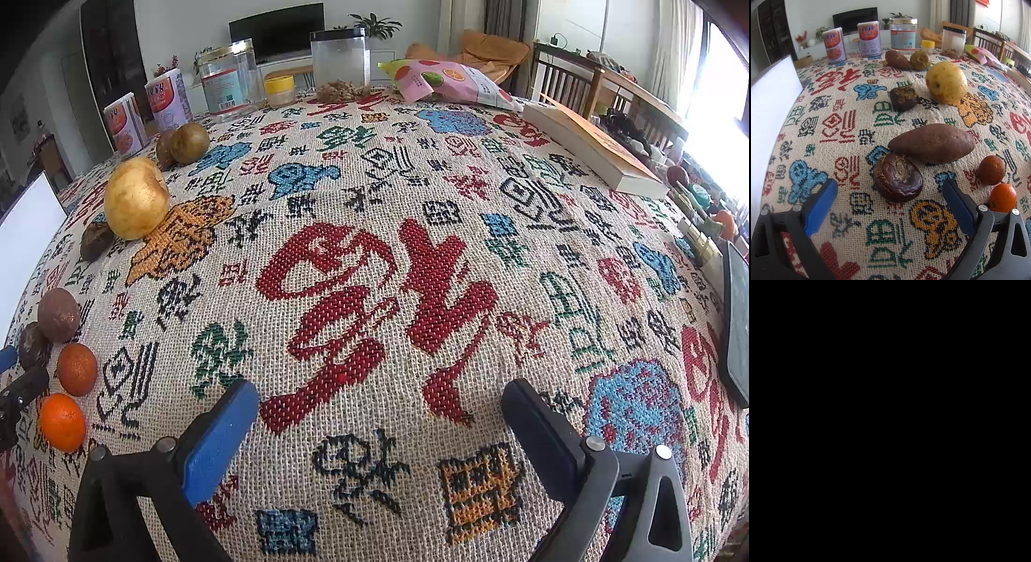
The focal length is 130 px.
> How far is the spot at column 792, row 95 from me, looking through this camera? Round it. Use a full sentence.
The camera sees the spot at column 792, row 95 at a depth of 22 centimetres.
> Give an estimate of the distance between the spot at column 792, row 95 and the spot at column 907, row 240. Round it. Use a full sentence.
Between the spot at column 792, row 95 and the spot at column 907, row 240, the distance is 32 centimetres.
> Give me the difference in range between the spot at column 969, row 76 and the spot at column 970, row 217, the first being farther. Round it. Use a full sentence.
Seen from the camera, the spot at column 969, row 76 lies further off than the spot at column 970, row 217 by about 21 centimetres.
> Tell me the distance from the viewpoint to the spot at column 907, row 234. Round it. Use a full sentence.
The camera is separated from the spot at column 907, row 234 by 9 centimetres.
> How far into the scene is the spot at column 924, row 204, counting from the camera? Round it. Use a full sentence.
Measured from the camera, the spot at column 924, row 204 is 11 centimetres away.
> Would you say the spot at column 907, row 240 sits under 6 centimetres away from the camera?
No.
